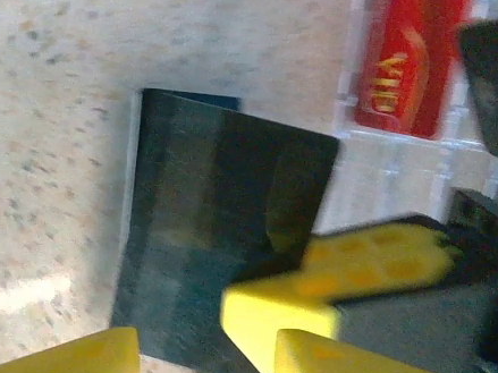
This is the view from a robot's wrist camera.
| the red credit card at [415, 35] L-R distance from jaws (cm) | right: 10 |
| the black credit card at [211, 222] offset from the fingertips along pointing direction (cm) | 4 |
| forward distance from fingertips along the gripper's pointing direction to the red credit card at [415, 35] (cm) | 15 |
